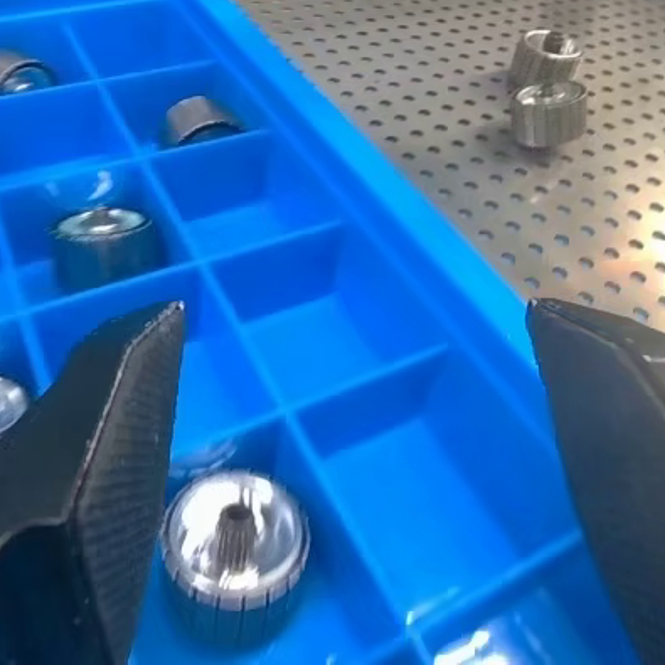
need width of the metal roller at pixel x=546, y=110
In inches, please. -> ~1.4 inches
